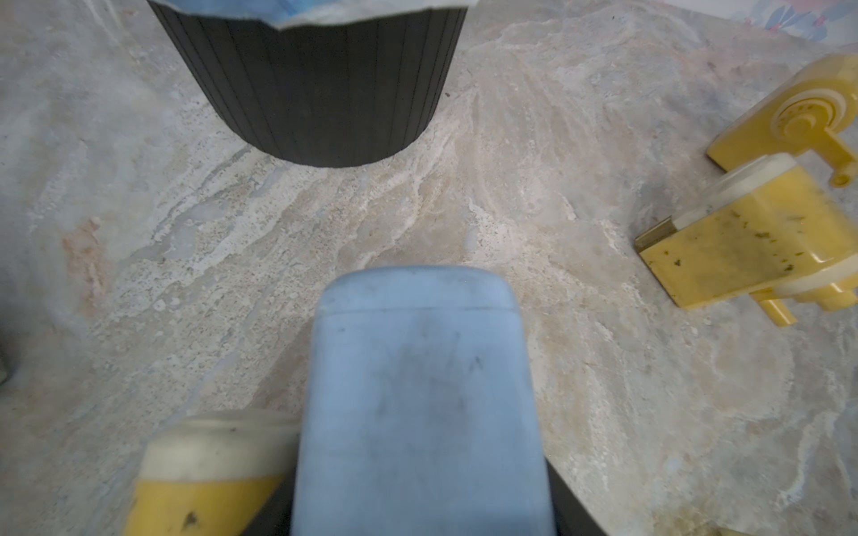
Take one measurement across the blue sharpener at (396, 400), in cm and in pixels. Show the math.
Physical span ≈ 5.1 cm
Edges: (307, 400), (534, 400)
Span in the image = 534 - 307 = 227 px
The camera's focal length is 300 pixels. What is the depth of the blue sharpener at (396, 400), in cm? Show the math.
Distance from the camera = focal length · physical span / span in the image = 300 · 5.1 / 227 = 6.7 cm
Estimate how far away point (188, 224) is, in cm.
18.5
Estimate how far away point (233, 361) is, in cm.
16.3
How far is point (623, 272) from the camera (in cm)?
22.8
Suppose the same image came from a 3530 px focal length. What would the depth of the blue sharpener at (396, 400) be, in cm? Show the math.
Distance from the camera = focal length · physical span / span in the image = 3530 · 5.1 / 227 = 79.3 cm
